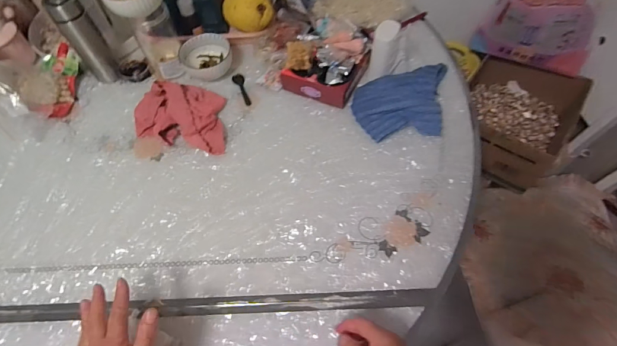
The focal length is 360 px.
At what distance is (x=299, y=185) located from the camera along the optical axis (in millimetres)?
672

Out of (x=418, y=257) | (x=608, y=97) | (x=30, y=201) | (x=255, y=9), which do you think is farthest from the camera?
(x=608, y=97)

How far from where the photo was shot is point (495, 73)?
1.156 metres

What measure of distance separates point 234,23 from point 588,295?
104.4 centimetres

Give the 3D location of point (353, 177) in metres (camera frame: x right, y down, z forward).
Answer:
(0.084, 0.008, 0.675)

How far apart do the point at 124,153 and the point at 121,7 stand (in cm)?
27.7

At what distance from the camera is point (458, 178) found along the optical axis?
66.2 cm

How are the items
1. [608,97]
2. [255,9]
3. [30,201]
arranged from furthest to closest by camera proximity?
[608,97] → [255,9] → [30,201]

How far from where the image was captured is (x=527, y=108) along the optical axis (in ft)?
3.504

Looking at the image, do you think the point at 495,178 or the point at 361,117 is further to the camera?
the point at 495,178

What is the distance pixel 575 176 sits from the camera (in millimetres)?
1001

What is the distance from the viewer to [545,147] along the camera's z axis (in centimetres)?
103.0

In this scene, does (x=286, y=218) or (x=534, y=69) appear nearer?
(x=286, y=218)

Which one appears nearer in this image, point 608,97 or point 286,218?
point 286,218

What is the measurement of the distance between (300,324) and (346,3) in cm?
74.2

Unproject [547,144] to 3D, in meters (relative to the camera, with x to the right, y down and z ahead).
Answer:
(0.679, -0.080, 1.032)

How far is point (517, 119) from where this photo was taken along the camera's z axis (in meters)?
1.034

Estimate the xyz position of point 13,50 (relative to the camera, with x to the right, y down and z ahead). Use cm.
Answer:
(-65.2, -27.0, 80.1)

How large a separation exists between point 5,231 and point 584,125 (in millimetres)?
1377

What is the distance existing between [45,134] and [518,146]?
1.077 meters

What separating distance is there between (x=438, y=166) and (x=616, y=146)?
71.2cm

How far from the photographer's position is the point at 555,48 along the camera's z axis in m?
0.936

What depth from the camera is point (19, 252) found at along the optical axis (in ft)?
2.041
